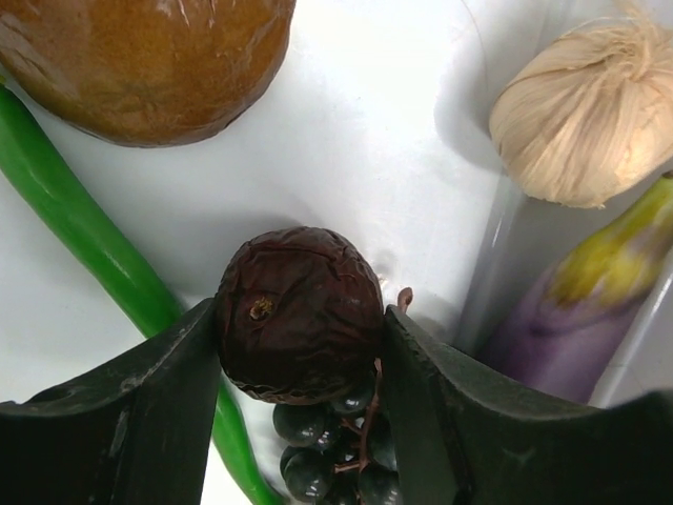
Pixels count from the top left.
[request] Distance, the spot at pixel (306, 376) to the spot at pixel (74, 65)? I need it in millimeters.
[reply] I'd say 89 millimeters.
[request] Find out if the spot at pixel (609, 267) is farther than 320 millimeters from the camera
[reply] no
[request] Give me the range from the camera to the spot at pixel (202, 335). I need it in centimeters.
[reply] Maybe 11.7 centimeters.
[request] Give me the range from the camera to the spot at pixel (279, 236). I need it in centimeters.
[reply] 12.9 centimeters from the camera.
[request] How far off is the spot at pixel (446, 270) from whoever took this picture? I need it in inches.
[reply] Looks like 6.5 inches.
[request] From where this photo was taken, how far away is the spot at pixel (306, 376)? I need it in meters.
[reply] Approximately 0.119 meters.
